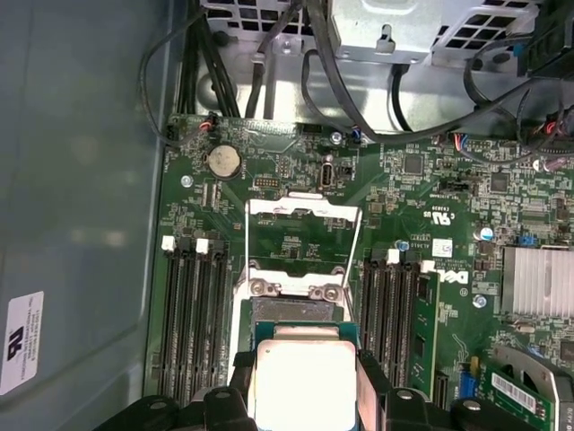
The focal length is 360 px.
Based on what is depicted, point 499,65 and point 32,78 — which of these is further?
point 499,65

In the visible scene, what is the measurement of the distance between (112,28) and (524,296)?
0.879 feet

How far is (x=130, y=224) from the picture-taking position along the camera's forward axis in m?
0.194

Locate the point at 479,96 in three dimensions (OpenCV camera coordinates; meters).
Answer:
(0.121, -0.077, 0.221)

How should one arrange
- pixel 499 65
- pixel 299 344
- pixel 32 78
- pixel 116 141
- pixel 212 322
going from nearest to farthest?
1. pixel 32 78
2. pixel 299 344
3. pixel 116 141
4. pixel 212 322
5. pixel 499 65

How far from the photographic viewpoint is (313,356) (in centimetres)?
14.6

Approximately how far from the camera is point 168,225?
228mm

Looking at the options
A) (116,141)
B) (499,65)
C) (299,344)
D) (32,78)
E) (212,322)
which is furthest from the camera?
(499,65)

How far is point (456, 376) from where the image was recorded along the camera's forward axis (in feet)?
0.745

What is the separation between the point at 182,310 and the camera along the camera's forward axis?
0.732 ft

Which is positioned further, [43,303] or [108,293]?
[108,293]

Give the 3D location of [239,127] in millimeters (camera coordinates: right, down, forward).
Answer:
(-30, -60, 232)

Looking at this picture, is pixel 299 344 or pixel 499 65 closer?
pixel 299 344

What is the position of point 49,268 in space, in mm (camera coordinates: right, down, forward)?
(-85, 18, 127)

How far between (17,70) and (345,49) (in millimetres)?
121

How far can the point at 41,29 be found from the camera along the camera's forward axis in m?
0.108

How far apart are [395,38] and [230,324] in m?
0.182

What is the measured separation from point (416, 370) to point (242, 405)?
0.152m

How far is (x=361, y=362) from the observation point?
13.8 centimetres

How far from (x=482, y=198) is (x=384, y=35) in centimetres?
13.5

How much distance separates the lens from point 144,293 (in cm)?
21.9

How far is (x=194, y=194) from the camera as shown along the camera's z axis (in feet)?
0.754

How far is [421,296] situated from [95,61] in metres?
0.207
